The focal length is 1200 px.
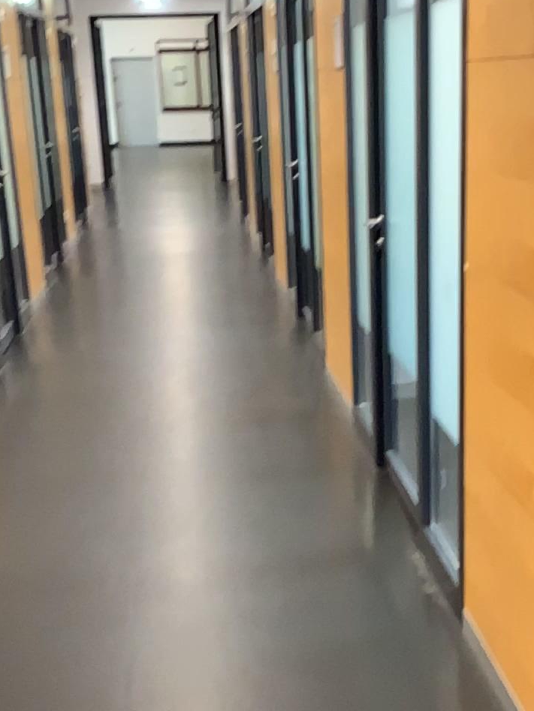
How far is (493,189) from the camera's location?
2566 mm

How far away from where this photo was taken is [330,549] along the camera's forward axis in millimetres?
4016

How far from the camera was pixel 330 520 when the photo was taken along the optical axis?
4.26 meters

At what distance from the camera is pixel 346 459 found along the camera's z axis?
4854 millimetres

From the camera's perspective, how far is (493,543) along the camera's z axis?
287 cm

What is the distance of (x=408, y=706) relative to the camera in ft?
9.81

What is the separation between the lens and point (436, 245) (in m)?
3.67

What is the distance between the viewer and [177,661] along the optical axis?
3.30 m

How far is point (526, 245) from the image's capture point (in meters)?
2.53
